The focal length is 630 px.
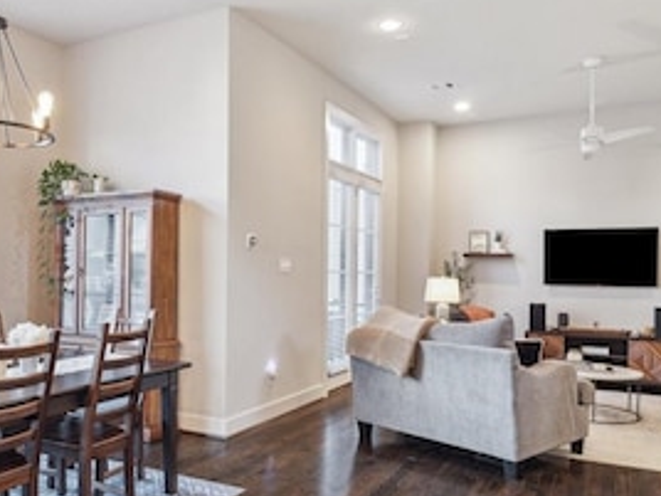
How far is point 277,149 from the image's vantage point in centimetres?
553

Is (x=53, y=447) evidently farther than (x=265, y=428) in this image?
No

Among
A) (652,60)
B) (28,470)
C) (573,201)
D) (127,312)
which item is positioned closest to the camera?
(28,470)

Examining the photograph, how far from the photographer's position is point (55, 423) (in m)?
3.05

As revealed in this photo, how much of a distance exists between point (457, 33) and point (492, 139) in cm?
329

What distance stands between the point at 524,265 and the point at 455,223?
103cm

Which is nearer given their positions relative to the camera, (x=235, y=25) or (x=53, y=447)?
(x=53, y=447)

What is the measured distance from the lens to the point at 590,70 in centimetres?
659

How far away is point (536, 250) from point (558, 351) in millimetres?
1460

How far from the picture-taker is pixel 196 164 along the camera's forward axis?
492 cm

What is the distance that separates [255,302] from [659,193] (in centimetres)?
530

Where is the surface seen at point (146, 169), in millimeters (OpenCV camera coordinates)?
(-1556, -648, 5123)

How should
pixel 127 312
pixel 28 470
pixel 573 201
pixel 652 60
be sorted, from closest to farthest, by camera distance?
1. pixel 28 470
2. pixel 127 312
3. pixel 652 60
4. pixel 573 201

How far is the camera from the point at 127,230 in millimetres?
4708

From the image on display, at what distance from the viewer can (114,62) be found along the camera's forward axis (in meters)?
5.29

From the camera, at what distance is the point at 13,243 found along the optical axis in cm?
495

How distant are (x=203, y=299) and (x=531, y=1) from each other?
3.31 m

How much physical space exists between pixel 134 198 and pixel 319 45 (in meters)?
2.25

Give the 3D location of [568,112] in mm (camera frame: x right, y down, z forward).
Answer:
(2850, -1646, 8222)

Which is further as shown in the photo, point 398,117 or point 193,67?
point 398,117

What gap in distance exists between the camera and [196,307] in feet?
16.0

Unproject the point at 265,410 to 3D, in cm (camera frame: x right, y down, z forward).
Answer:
(-59, 139, 527)

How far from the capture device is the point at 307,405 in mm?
5895
